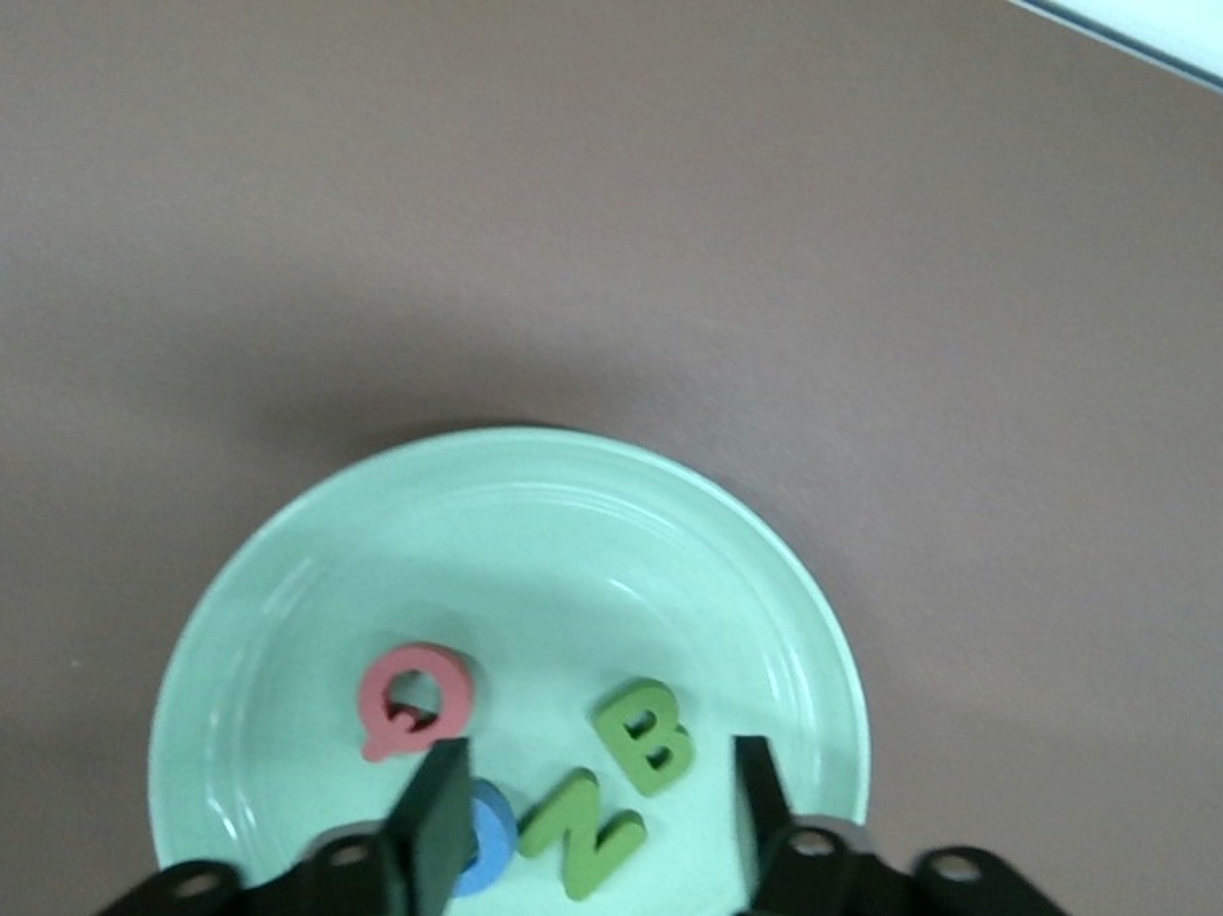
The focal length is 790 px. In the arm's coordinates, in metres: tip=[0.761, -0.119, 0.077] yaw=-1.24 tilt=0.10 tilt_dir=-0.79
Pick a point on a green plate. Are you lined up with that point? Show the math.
Green plate: at (573, 561)
Where the gripper would land: (592, 672)
Gap right in the image ≈ -0.004 m
Gap up in the image ≈ 0.034 m
Image right, in the arm's axes = (cos(yaw), sin(yaw)) = (cos(-1.24), sin(-1.24)) = (0.325, -0.946)
Image up, in the arm's axes = (-sin(yaw), cos(yaw)) = (0.946, 0.325)
Move = gap right · image right + gap up · image up = -0.004 · (0.325, -0.946) + 0.034 · (0.946, 0.325) = (0.031, 0.015) m
Target = tip + move = (0.761, -0.119) + (0.031, 0.015) = (0.792, -0.104) m
Length of the move = √(0.031² + 0.015²) = 0.034 m
Lined up (within 0.02 m)? 0.034 ≥ 0.02, so no
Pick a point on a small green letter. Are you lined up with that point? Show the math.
Small green letter: at (639, 728)
Where the gripper would land: (592, 672)
Gap right in the image ≈ 0.014 m
Gap up in the image ≈ -0.018 m
Image right, in the arm's axes = (cos(yaw), sin(yaw)) = (cos(-1.24), sin(-1.24)) = (0.325, -0.946)
Image up, in the arm's axes = (-sin(yaw), cos(yaw)) = (0.946, 0.325)
Move = gap right · image right + gap up · image up = 0.014 · (0.325, -0.946) + (-0.018) · (0.946, 0.325) = (-0.012, -0.019) m
Target = tip + move = (0.761, -0.119) + (-0.012, -0.019) = (0.749, -0.138) m
Length of the move = √((-0.012)² + (-0.019)²) = 0.022 m
Lined up (within 0.02 m)? 0.022 ≥ 0.02, so no
